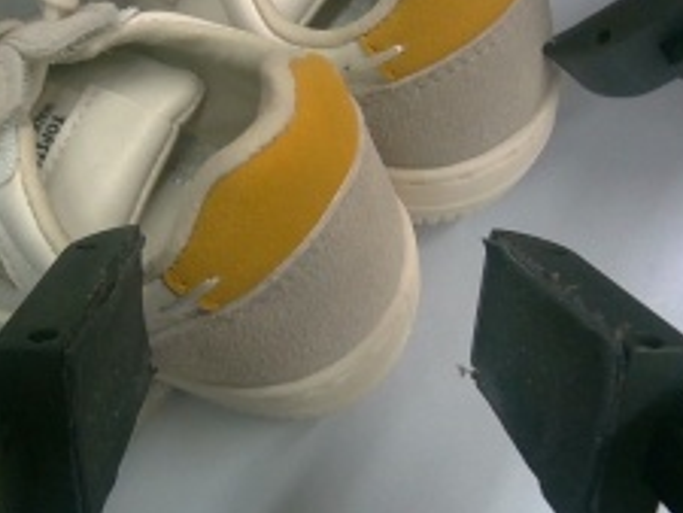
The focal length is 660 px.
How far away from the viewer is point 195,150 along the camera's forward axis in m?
0.132

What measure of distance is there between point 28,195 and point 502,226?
12.2cm

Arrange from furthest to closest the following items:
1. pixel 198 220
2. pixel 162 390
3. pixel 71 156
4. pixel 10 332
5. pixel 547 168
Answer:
pixel 547 168 > pixel 162 390 > pixel 71 156 > pixel 198 220 > pixel 10 332

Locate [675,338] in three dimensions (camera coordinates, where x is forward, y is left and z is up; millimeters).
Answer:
(76, -35, -9)

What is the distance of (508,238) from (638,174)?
0.108m

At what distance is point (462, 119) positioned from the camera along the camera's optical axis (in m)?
0.142

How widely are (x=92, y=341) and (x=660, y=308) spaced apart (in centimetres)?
14.7

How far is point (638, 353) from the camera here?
0.074 metres

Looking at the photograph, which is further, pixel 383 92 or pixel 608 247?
pixel 608 247

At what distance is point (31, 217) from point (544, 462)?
9.5 cm

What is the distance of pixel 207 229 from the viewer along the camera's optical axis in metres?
0.103

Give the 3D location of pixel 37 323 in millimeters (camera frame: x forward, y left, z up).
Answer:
(71, 34, -8)

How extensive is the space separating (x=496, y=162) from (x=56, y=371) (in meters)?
0.114

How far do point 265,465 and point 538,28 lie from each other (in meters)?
0.114

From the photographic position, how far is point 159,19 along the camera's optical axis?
0.121 meters

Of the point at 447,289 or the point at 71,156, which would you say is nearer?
the point at 71,156

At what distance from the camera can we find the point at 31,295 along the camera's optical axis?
77mm

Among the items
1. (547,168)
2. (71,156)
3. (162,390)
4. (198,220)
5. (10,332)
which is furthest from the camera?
(547,168)

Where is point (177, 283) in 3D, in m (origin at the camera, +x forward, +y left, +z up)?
(0.093, 0.024, -0.004)

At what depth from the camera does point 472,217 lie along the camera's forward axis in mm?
186

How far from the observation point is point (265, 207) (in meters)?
0.103

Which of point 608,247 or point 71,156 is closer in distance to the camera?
point 71,156

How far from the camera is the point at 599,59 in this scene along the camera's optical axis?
138mm
